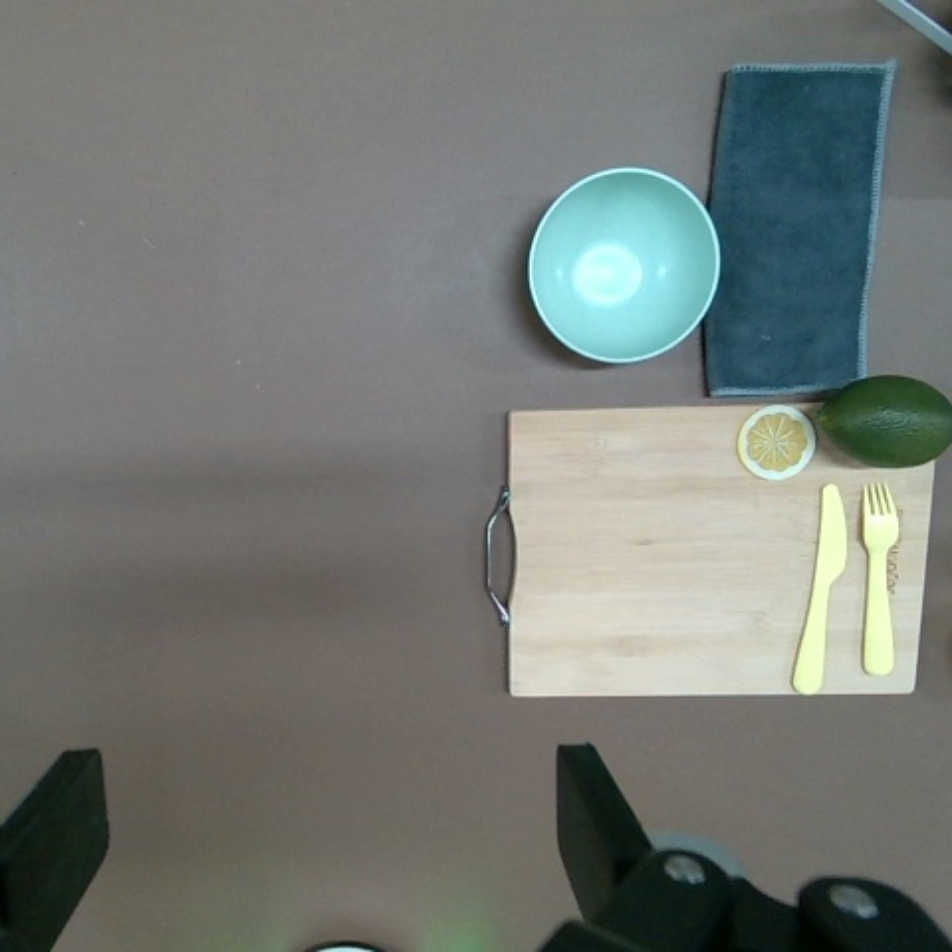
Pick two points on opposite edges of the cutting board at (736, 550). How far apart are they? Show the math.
Physical size: about 32.4 cm
Endpoints: (516, 550), (925, 550)
Size in pixels = 925 - 516 = 409 px
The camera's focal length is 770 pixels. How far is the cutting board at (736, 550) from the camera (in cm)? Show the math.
Depth = focal length * physical size / size in pixels = 770 * 32.4 / 409 = 61.0 cm
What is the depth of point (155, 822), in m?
0.681
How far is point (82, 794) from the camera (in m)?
0.138
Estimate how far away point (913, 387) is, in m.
0.534
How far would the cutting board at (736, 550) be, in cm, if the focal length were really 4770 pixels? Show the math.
Depth = focal length * physical size / size in pixels = 4770 * 32.4 / 409 = 377.9 cm
